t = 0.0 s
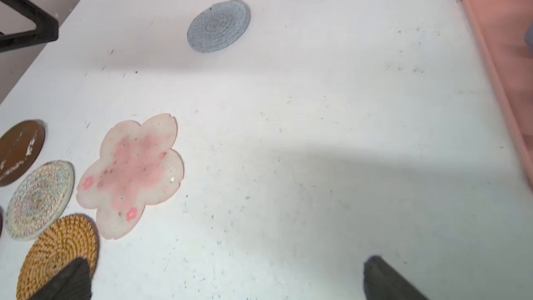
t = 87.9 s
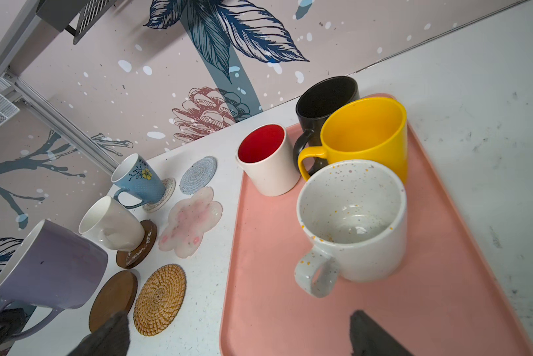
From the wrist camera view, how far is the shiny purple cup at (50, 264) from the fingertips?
10.4 inches.

